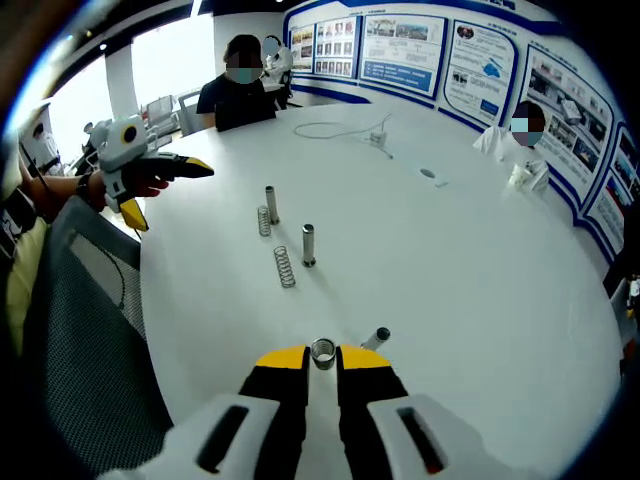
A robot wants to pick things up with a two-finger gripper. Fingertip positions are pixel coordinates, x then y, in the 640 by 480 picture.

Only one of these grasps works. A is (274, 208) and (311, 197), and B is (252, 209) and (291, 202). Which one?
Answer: B

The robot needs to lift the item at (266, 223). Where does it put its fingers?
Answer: [[251, 212], [290, 200]]

